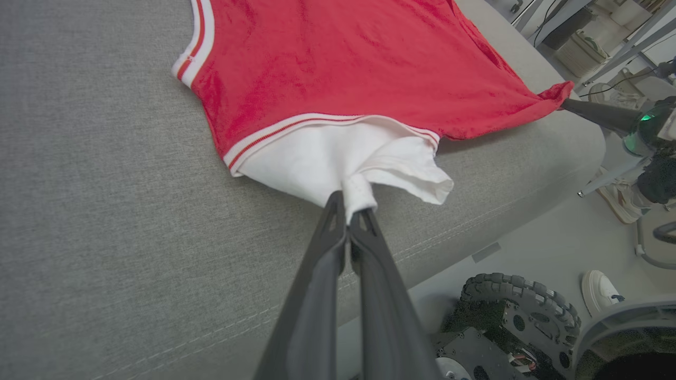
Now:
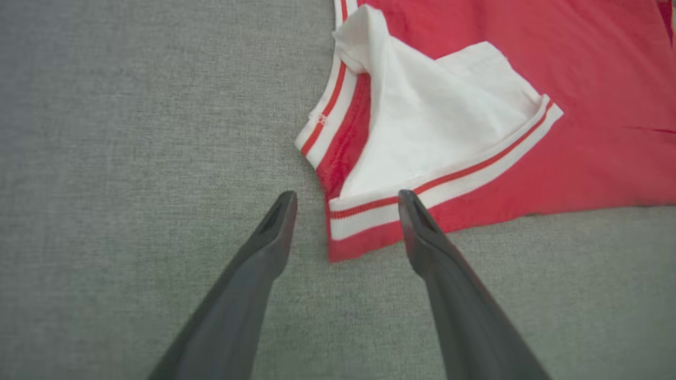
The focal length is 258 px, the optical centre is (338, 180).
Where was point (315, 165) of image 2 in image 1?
[189, 84]
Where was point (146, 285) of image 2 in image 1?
[71, 179]
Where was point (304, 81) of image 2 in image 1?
[174, 42]
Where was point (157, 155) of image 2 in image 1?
[65, 98]
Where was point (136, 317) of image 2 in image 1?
[67, 202]
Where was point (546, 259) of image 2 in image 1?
hidden
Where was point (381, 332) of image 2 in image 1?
[263, 185]
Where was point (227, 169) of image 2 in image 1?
[123, 99]
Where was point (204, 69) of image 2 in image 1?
[92, 42]
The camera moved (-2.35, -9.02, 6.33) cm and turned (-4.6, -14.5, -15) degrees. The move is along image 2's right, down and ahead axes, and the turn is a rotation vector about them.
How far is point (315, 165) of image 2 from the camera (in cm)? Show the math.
Match in image 1: (189, 84)
Lens distortion: small
Without the rotation = (189, 84) rotated by (4.6, 14.5, 15) degrees = (292, 44)
Disparity in y = 44 - 165 = -121 px
Pixels from centre = 44 - 180 = -136 px
Depth = (focal length * move down - pixels from centre * move ahead) / disparity = (258 * (-9.02) - (-136) * 6.33) / (-121) = (-2327.16 - (-860.88)) / (-121) = -1466.28 / (-121) = 12.1 cm
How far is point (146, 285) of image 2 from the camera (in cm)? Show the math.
Match in image 1: (71, 179)
Lens distortion: too large to triangulate
Depth: about 10.4 cm
